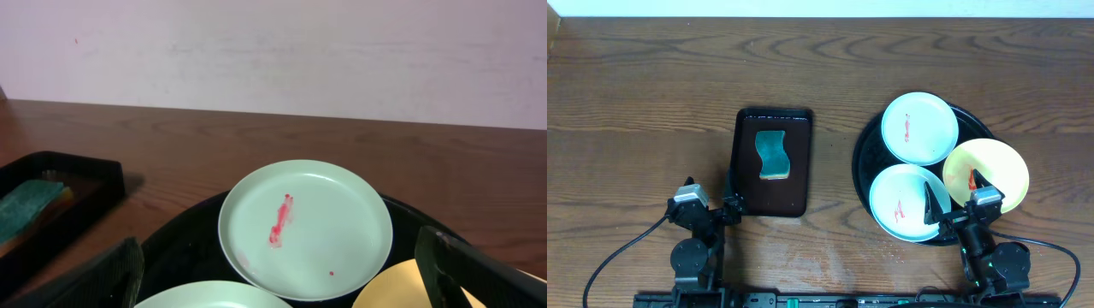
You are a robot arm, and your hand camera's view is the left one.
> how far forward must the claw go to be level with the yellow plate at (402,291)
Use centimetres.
9.9 centimetres.
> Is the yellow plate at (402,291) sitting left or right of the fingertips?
Going by the photo, right.
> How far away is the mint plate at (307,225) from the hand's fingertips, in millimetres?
That's about 229 millimetres.
